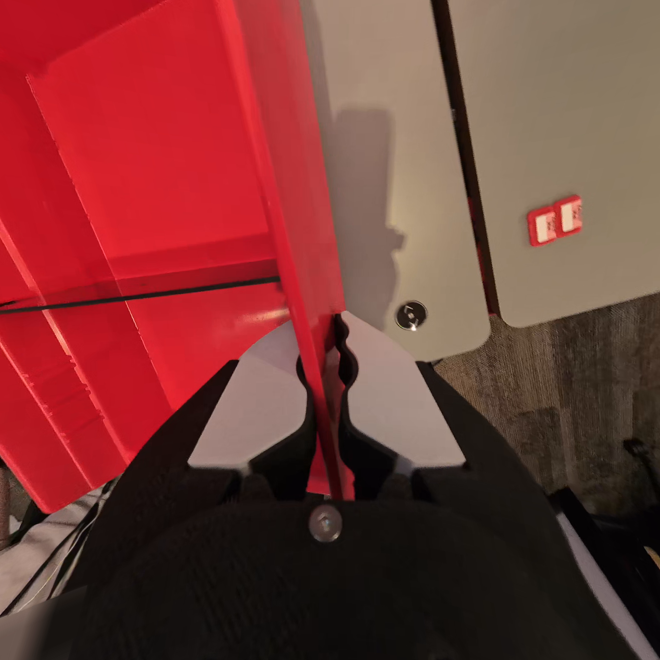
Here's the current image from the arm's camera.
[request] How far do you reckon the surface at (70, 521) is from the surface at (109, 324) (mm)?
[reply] approx. 517 mm
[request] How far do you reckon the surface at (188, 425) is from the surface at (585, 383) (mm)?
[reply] approx. 1453 mm
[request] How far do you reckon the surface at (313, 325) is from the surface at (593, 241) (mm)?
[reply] approx. 345 mm
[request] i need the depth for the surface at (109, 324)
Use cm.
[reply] approx. 20.6 cm
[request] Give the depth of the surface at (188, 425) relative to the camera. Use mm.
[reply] approx. 73 mm
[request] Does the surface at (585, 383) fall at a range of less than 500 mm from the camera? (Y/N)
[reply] N
